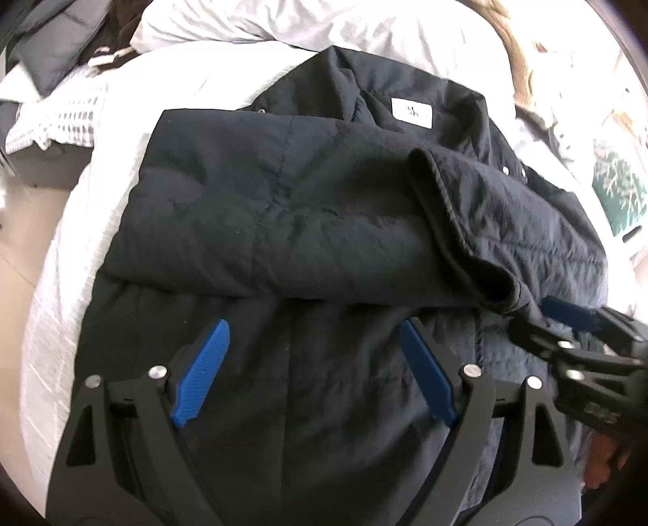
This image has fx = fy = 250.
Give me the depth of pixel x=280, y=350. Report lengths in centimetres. About 14.9 cm.
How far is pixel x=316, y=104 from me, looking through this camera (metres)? About 0.262 m.
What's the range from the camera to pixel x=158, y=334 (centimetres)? About 13.9 cm.
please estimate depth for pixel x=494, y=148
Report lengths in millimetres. About 272 mm.
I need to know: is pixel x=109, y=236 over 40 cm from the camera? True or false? False.
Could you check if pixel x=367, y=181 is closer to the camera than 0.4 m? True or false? True.
